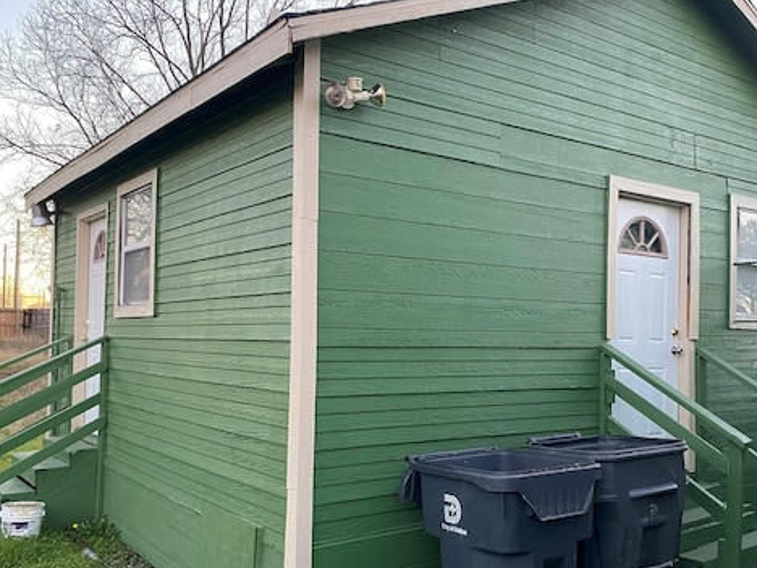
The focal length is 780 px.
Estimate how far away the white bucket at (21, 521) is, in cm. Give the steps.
Endpoints: (0, 514), (45, 514)
Physical size ~ 33.4 cm
Size in the image = 45 - 0 = 45 px
Depth = focal length * physical size / size in the image = 780 * 33.4 / 45 = 578.9 cm
